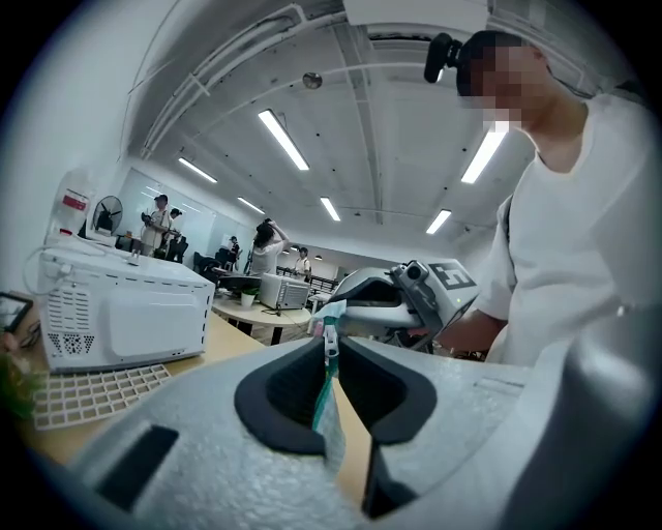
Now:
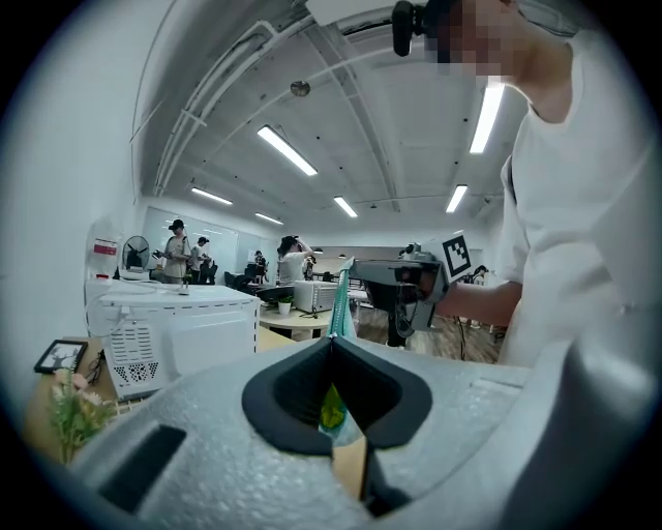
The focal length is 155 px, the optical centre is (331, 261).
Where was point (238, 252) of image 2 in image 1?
[212, 233]
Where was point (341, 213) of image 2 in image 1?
[325, 215]
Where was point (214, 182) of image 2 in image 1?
[203, 156]
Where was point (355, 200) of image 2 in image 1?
[341, 204]
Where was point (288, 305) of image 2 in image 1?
[251, 298]
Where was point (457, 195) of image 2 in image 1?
[440, 218]
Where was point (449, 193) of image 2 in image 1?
[432, 215]
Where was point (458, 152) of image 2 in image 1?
[450, 179]
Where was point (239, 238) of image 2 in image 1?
[216, 220]
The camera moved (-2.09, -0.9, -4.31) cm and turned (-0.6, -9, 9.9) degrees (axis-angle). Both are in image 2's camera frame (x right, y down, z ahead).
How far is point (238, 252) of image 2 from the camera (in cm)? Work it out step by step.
Match in image 1: (212, 233)
Lens distortion: too large to triangulate
Estimated depth ≈ 542.6 cm
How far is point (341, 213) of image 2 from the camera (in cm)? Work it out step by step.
Match in image 1: (325, 215)
Lens distortion: small
With the camera's turn undone = (325, 215) rotated by (0.6, 9, -9.9) degrees = (341, 213)
Disparity in x = 341 − 341 = 0 px, too small to triangulate
Estimated depth ≈ 596.0 cm
